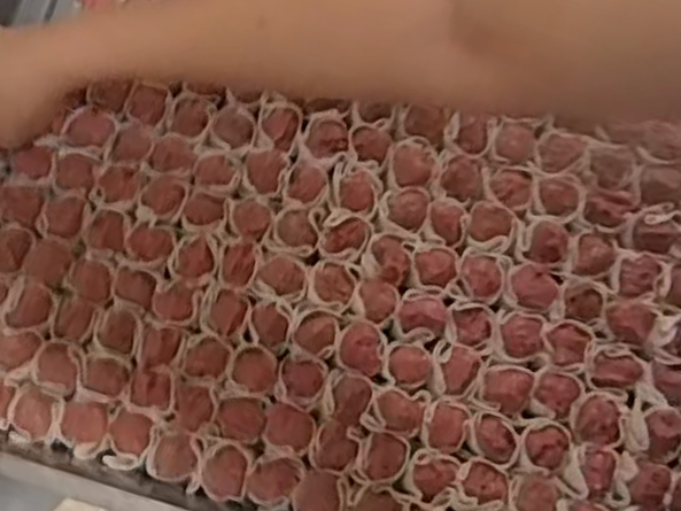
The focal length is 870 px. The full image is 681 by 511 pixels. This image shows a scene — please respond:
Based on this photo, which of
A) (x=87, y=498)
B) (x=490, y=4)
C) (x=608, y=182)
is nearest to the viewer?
(x=490, y=4)

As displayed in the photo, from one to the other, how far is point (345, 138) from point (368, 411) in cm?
16.9

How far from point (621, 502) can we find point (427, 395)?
0.122 meters

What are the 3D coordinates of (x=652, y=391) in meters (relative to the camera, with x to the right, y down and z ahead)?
(0.179, 0.078, 0.502)

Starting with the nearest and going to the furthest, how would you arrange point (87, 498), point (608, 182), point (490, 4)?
point (490, 4) → point (87, 498) → point (608, 182)

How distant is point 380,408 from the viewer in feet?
1.648

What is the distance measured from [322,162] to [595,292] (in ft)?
0.597

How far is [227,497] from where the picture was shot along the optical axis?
0.493 meters

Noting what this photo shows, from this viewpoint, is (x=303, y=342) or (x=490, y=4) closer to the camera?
(x=490, y=4)

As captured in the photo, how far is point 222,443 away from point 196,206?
14.6cm

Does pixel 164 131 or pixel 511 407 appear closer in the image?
pixel 511 407

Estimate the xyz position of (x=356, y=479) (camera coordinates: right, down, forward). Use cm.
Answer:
(0.9, 12.8, 49.4)

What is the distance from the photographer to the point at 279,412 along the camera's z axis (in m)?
0.500

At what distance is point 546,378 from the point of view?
19.77 inches

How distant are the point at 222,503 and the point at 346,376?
0.101m

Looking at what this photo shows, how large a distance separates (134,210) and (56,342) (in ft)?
0.306

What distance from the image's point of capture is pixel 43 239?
0.526 m

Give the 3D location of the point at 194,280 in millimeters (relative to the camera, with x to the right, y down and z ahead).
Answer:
(-89, 15, 523)

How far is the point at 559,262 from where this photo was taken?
0.517 metres

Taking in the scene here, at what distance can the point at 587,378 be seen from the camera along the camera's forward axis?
1.651ft

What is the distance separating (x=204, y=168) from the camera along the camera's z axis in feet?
1.758

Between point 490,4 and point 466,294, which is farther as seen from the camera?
point 466,294

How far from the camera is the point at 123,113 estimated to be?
0.550 m
